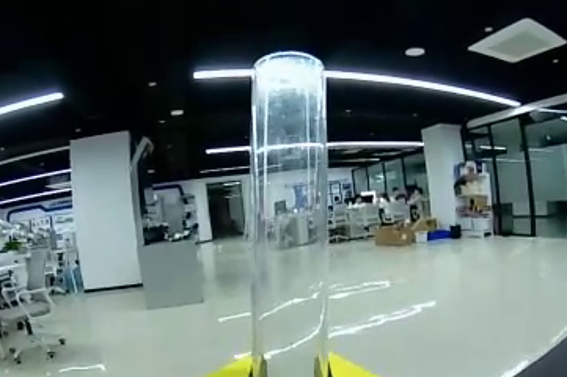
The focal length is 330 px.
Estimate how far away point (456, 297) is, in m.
2.901
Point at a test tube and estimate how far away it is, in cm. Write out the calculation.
Location: (291, 95)
Endpoints: (252, 313), (325, 313)
Apparent span = 325 - 252 = 73 px
Real span ≈ 2.2 cm
Depth = focal length × real span / apparent span = 330 × 2.2 / 73 = 9.9 cm
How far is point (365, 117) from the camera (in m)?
5.645
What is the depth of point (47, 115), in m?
3.655
